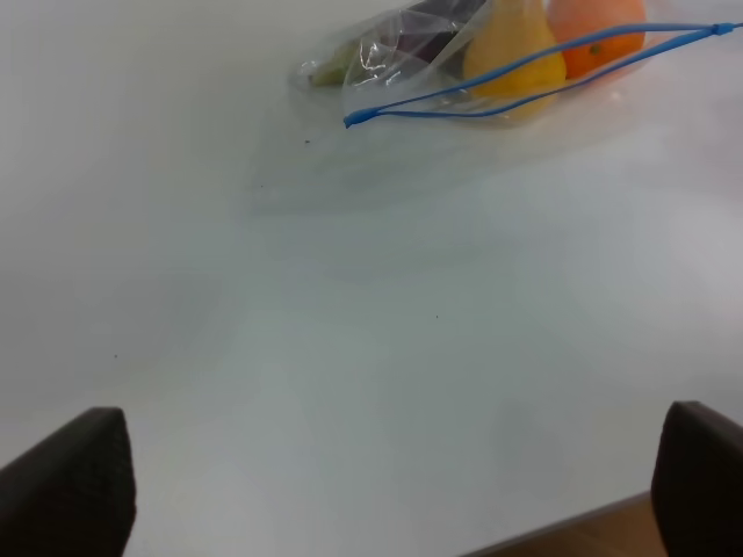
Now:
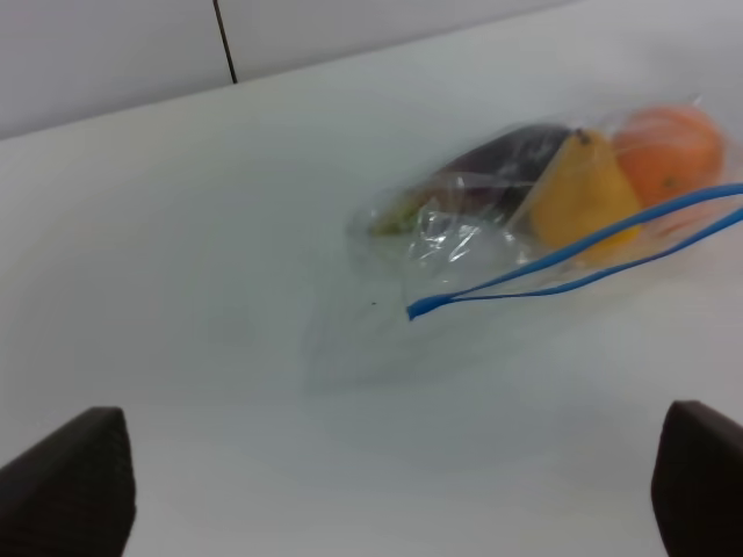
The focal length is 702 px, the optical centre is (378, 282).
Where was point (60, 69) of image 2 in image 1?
out of view
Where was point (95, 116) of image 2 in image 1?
out of view
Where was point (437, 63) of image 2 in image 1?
out of view
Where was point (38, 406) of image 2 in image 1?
out of view
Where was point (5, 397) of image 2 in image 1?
out of view
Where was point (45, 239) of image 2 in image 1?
out of view
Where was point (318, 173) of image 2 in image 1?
[266, 32]
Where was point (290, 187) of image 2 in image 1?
[238, 41]
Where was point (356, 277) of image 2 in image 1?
[296, 119]
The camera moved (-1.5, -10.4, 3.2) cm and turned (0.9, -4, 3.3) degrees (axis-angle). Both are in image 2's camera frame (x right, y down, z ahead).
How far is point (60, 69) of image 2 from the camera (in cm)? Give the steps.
Match in image 1: out of view, so can't triangulate
Estimated depth ≈ 60.0 cm
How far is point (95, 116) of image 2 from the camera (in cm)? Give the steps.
Match in image 1: out of view, so can't triangulate
Estimated depth ≈ 62.4 cm
